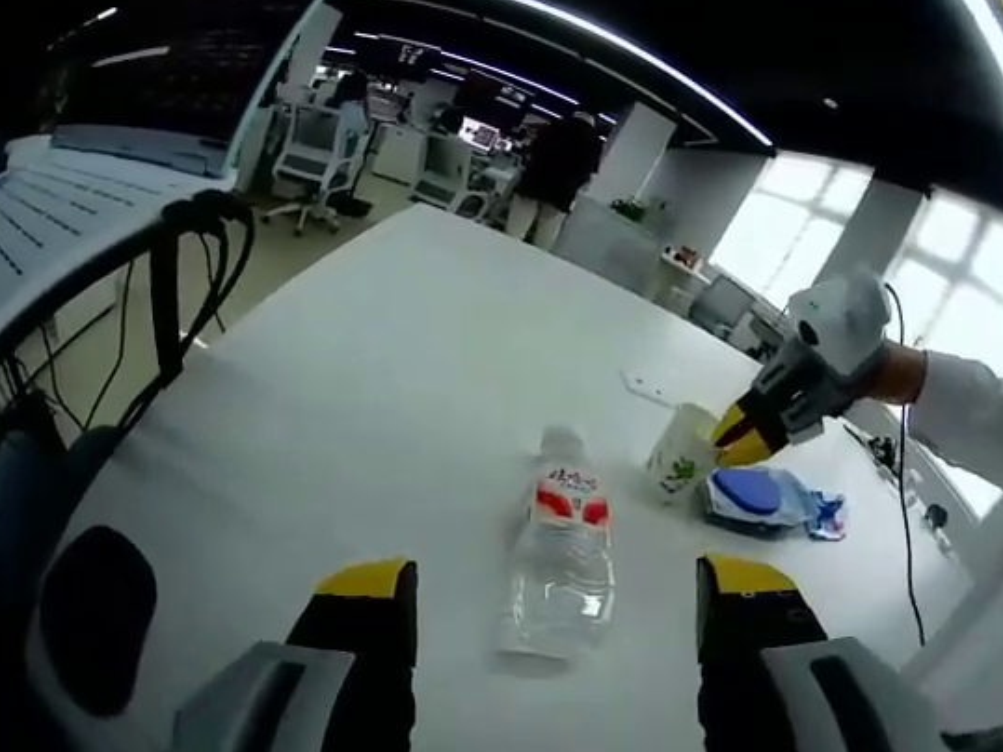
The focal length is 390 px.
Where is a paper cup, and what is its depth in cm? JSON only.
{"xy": [683, 455], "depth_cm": 33.2}
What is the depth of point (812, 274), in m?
2.90
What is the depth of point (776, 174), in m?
3.54
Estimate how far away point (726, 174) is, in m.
4.44
